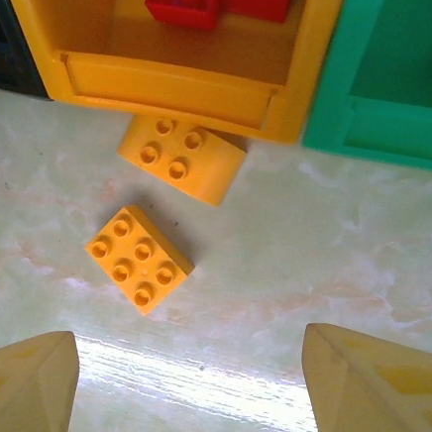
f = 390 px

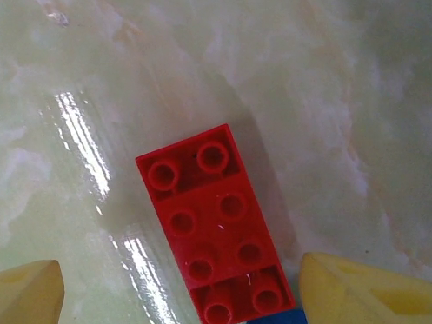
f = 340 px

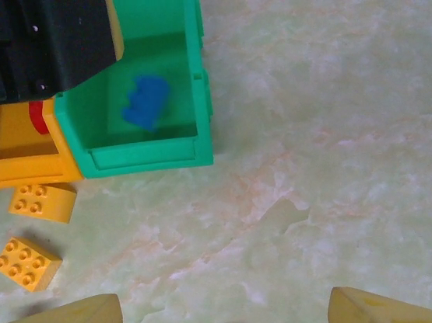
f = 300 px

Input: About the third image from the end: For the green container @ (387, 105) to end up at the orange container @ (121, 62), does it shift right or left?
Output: Left
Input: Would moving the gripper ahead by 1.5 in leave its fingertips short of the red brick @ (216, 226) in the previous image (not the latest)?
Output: No
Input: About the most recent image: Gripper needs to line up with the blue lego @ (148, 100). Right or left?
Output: Left
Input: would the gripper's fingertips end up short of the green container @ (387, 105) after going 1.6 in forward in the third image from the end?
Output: Yes
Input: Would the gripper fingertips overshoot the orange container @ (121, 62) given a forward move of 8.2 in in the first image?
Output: Yes
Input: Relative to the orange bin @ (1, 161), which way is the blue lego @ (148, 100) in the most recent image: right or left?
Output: Right
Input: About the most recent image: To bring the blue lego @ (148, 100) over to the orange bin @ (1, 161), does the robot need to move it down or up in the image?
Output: Down
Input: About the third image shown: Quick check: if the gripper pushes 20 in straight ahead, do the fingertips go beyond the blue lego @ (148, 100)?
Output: Yes
